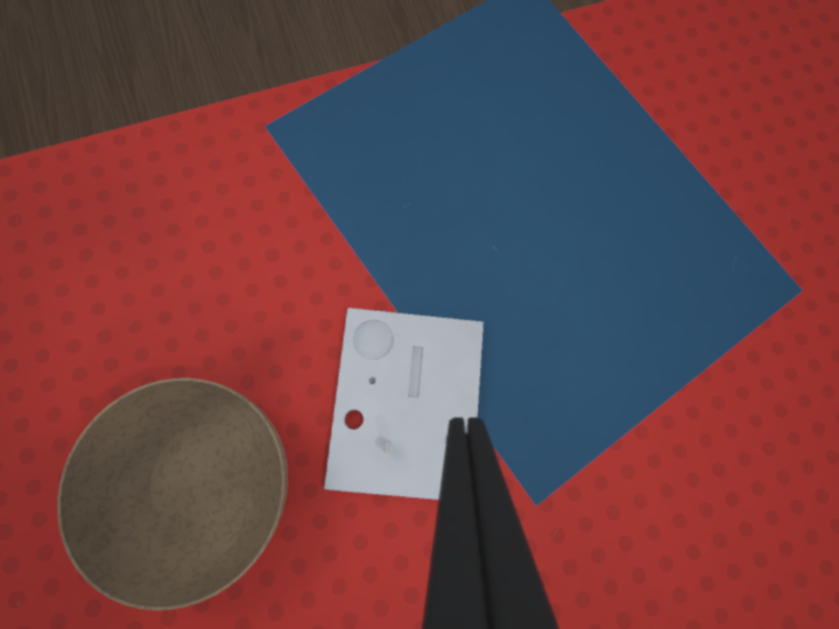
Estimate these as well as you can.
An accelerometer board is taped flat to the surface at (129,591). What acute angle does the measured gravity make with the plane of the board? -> 7 deg.
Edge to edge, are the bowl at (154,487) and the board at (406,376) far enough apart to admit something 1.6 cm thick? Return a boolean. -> True
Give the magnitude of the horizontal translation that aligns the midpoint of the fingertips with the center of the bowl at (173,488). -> 13.5 cm.
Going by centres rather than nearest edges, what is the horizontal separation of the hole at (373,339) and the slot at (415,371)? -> 3.5 cm.
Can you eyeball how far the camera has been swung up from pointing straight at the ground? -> 13 deg.
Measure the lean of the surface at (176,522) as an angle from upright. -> 88 deg.
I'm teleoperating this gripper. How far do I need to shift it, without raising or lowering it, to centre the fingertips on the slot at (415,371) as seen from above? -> 3.3 cm.
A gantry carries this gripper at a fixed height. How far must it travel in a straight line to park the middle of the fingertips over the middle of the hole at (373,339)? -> 6.2 cm.
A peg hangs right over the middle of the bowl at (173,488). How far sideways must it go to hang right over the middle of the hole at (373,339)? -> 13.3 cm.
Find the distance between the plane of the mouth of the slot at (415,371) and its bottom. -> 0.3 cm.
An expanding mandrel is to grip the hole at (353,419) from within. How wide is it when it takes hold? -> 1.3 cm.
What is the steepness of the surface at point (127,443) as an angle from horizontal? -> 55 deg.
